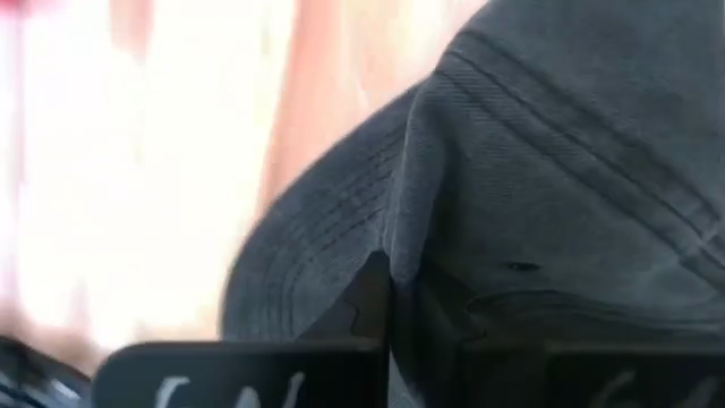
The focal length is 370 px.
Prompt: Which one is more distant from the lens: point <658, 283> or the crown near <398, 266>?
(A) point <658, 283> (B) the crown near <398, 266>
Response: A

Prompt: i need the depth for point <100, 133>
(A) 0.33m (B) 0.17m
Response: B

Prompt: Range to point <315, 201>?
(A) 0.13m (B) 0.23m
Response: A

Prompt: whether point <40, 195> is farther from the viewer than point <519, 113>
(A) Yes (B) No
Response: A

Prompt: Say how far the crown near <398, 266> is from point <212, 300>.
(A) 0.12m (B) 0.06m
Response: A

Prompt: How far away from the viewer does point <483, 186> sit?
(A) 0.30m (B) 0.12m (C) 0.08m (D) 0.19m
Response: B

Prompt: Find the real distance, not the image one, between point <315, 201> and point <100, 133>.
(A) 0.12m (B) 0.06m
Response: A

